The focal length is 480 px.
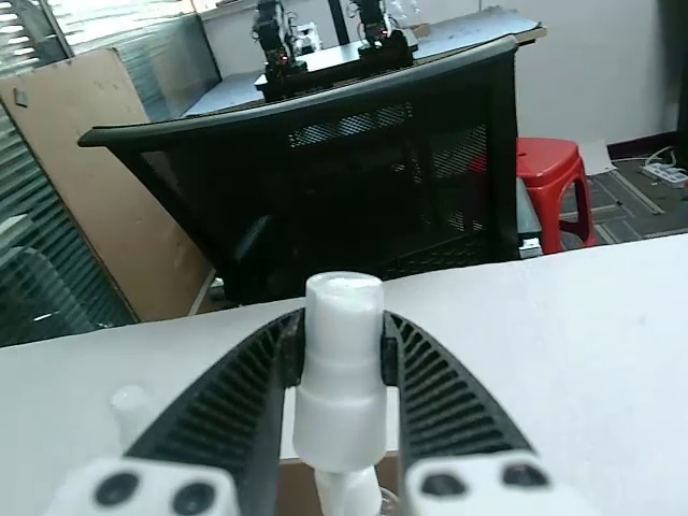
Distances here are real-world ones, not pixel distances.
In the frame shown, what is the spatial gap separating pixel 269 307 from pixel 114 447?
7.49 inches

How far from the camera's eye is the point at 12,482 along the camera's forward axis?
1.259ft

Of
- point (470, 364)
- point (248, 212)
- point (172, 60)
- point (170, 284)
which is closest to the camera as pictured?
point (470, 364)

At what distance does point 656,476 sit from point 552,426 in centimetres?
6.3

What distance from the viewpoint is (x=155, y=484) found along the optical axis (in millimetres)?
72

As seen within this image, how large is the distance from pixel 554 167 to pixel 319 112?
3.642 ft

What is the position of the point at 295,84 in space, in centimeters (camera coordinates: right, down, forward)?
(-14.8, -44.4, 123.6)

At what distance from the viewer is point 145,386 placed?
0.45m

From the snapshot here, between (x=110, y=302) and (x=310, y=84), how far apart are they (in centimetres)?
74.5

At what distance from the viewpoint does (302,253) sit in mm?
650

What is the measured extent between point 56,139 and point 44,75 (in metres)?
0.14

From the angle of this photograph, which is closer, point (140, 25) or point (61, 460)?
point (61, 460)

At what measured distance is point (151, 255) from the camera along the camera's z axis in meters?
1.34

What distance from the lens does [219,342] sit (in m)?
0.49

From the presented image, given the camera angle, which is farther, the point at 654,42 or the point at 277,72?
the point at 654,42

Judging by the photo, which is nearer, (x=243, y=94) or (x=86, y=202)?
(x=86, y=202)

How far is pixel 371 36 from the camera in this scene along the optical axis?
114.7 cm

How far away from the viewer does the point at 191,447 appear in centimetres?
8.5

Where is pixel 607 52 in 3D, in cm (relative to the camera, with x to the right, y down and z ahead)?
(101.2, -82.0, 193.0)

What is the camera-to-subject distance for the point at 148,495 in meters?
0.07

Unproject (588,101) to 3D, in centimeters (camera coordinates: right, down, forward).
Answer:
(98.3, -65.6, 203.1)

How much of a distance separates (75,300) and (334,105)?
3.061 ft

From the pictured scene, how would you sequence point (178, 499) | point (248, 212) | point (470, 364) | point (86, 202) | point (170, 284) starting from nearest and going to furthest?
point (178, 499) < point (470, 364) < point (248, 212) < point (86, 202) < point (170, 284)
